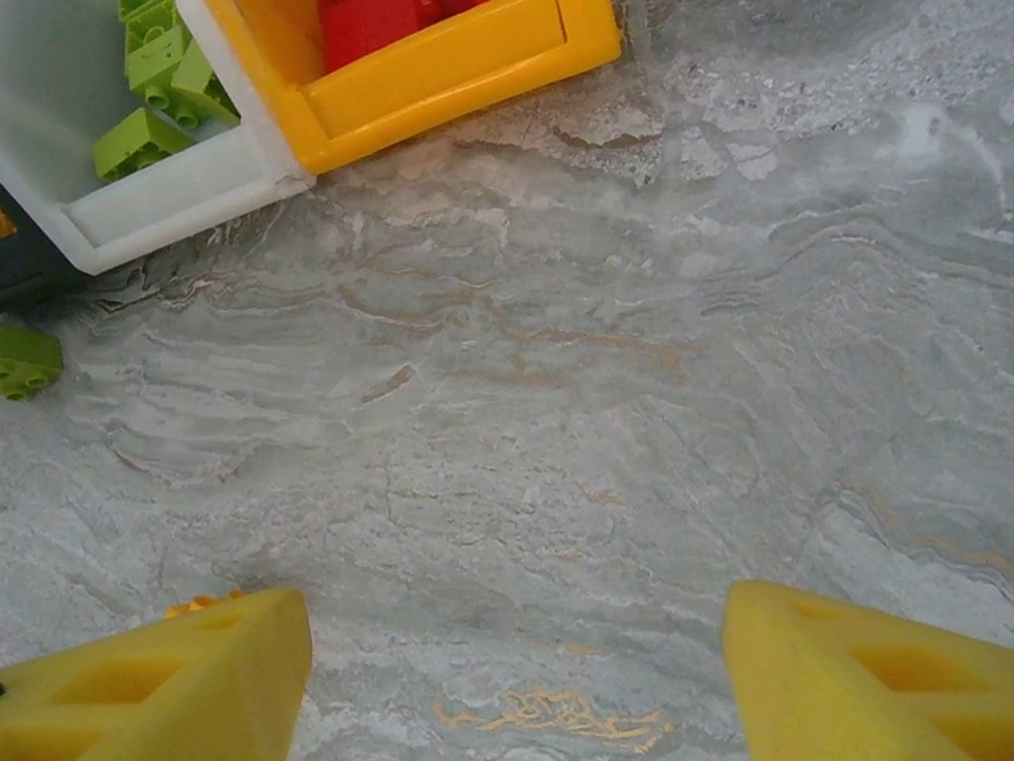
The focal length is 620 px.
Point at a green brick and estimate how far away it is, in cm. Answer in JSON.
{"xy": [29, 355], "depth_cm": 29.1}
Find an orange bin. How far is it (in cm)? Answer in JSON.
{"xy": [501, 48], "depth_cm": 19.5}
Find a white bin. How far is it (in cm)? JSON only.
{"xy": [65, 94], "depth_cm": 28.2}
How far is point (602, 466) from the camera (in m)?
0.199
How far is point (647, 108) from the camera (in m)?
0.217
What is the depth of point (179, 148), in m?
0.273
